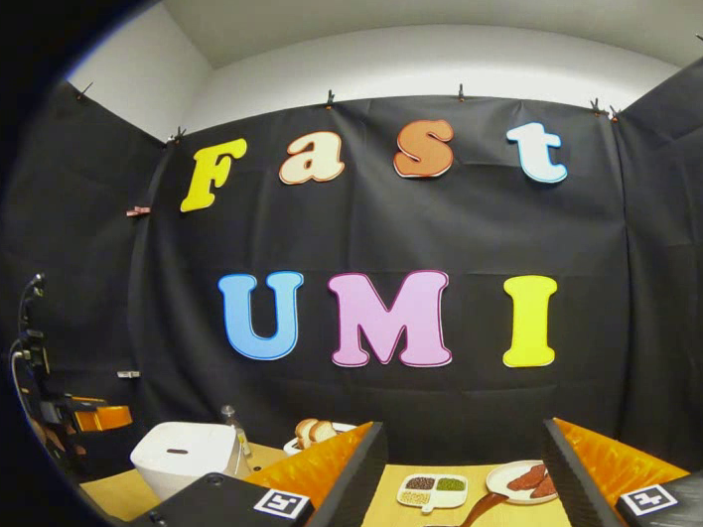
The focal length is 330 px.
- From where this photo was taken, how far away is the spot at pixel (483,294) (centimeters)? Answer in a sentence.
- It's 82.7 centimetres away.
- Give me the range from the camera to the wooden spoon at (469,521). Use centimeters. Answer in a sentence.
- The wooden spoon at (469,521) sits about 29.2 centimetres away.
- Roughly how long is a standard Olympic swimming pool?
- 50 metres.
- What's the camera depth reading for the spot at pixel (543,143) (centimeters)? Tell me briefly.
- Depth: 87.6 centimetres.
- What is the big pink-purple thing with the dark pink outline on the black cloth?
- It's a large cut-out letter M.
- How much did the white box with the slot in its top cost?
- Can't tell from the photo.
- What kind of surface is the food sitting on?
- A light wooden-looking tabletop.
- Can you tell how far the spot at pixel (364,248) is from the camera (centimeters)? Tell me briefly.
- Roughly 95.7 centimetres.
